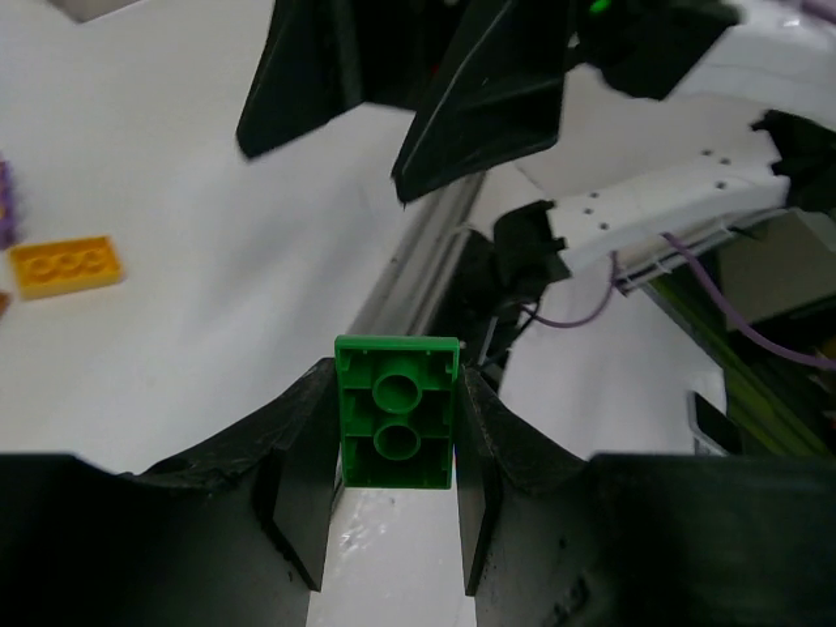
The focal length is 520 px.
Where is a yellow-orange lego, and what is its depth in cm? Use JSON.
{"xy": [54, 268], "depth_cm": 35.9}
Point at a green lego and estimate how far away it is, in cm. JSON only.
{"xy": [396, 379], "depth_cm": 14.0}
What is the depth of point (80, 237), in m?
0.394
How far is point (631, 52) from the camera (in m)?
0.275
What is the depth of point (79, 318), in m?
0.370
